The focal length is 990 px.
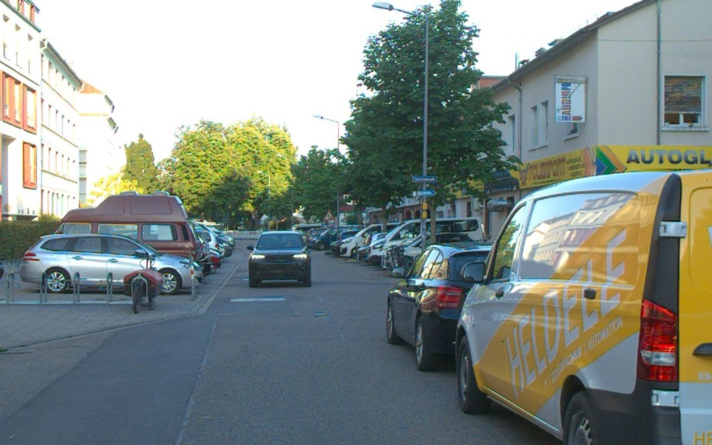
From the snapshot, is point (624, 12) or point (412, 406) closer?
point (412, 406)

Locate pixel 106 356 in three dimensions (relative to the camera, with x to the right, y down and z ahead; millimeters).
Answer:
(-3353, 1718, 13198)

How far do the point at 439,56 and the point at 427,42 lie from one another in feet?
6.44

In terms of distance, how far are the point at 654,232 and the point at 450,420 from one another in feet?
12.6

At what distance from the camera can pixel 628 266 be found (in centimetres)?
529

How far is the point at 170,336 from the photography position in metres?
15.3

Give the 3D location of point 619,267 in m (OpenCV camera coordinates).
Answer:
(1.41, 0.23, 5.41)

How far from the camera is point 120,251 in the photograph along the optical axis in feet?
80.1

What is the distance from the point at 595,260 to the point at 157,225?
22.5 meters

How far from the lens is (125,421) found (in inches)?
325

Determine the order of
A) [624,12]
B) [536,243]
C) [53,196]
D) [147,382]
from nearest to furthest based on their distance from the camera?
1. [536,243]
2. [147,382]
3. [624,12]
4. [53,196]

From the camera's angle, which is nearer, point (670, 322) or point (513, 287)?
point (670, 322)

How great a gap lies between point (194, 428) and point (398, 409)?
1971 mm

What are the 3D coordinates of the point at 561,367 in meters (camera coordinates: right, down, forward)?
(1.25, 0.84, 6.10)

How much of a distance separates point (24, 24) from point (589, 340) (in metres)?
61.9

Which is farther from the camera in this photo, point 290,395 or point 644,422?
point 290,395

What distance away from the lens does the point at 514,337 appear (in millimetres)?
7182

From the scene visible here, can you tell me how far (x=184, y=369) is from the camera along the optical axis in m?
11.6

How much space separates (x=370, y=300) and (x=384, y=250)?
18.1m

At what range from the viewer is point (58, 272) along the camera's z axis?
79.7ft

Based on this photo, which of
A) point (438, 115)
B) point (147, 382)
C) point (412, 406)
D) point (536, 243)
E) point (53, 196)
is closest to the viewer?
point (536, 243)

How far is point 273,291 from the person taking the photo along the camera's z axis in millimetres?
26110

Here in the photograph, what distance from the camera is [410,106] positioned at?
1446 inches
